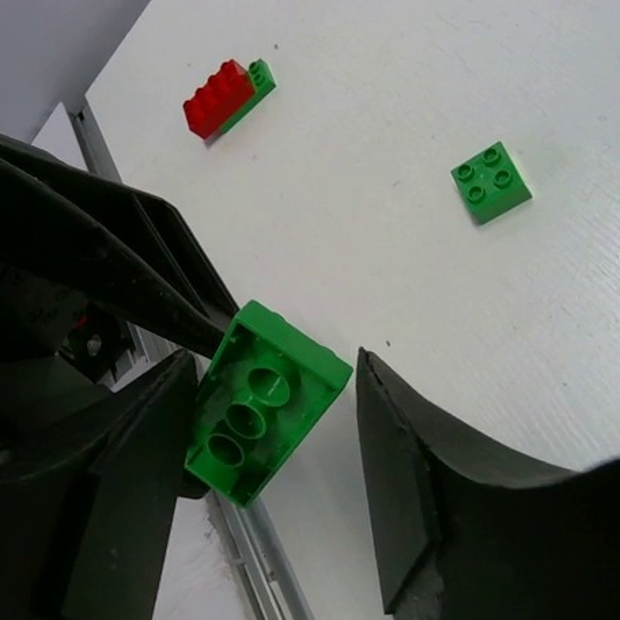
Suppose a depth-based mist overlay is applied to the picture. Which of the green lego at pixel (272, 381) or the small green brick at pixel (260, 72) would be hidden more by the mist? the small green brick
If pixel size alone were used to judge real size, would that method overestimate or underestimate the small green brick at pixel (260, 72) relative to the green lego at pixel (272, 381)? underestimate
